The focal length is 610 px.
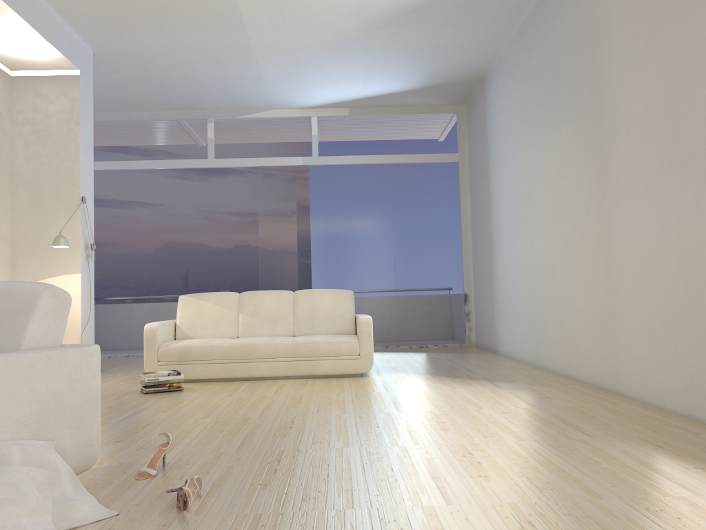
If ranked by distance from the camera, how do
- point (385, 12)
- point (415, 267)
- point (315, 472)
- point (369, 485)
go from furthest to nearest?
point (415, 267), point (385, 12), point (315, 472), point (369, 485)

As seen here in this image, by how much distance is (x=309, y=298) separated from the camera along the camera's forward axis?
6.45 m

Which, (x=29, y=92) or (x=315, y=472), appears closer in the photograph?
(x=315, y=472)

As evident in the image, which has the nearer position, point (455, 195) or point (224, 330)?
point (224, 330)

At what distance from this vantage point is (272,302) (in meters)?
6.42

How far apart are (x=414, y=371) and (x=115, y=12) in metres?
4.57

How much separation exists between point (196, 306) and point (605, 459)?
4622mm

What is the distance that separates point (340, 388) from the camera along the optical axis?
507 centimetres

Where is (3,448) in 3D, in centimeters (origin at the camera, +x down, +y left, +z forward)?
(62, 117, 206)

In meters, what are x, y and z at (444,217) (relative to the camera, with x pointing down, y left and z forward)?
(-0.71, -1.36, 9.09)

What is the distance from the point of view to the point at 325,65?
24.4 feet

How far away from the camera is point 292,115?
908cm

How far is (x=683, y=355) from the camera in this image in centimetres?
356

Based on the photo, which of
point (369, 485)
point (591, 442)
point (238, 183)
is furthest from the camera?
point (238, 183)

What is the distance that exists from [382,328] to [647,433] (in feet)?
19.4

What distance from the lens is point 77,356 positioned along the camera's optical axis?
2.45 meters

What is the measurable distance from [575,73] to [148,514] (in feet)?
14.9

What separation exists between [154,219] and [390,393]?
1018 cm

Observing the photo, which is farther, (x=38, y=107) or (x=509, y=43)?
(x=509, y=43)

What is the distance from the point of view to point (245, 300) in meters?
6.44

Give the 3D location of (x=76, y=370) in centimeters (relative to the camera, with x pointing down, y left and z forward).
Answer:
(42, 110, 244)

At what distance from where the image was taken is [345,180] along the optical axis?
9.08 meters

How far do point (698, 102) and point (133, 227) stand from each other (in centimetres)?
1190
